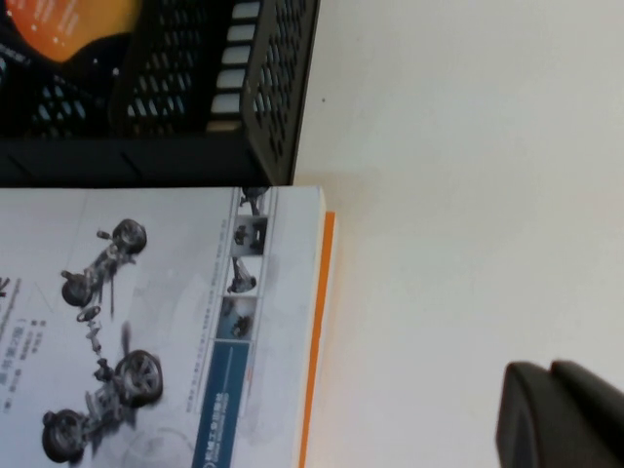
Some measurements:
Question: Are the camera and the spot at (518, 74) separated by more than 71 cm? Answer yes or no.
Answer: No.

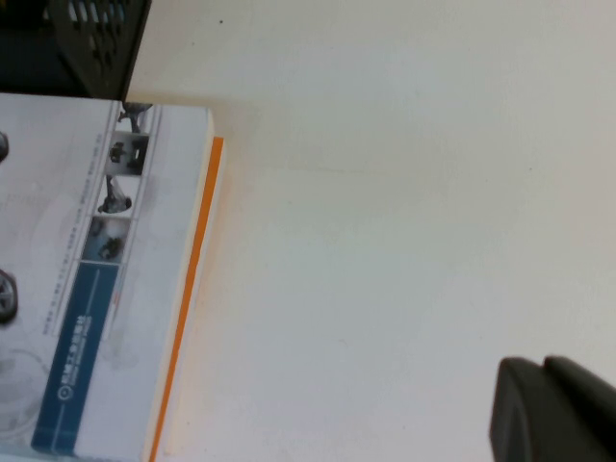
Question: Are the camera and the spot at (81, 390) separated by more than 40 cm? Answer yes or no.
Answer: No.

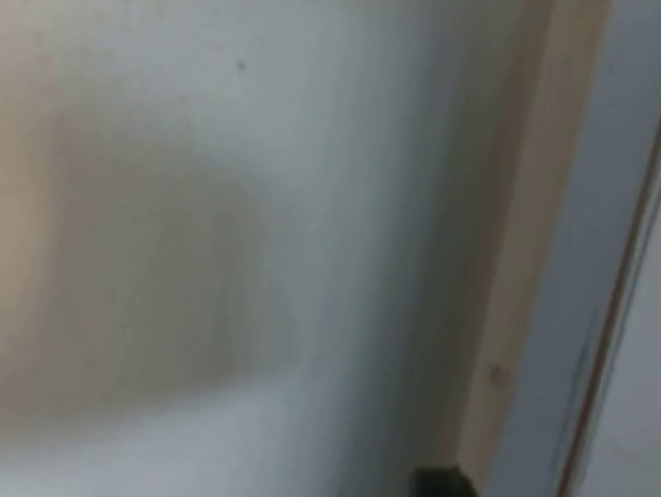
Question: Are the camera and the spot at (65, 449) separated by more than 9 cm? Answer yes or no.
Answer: Yes.

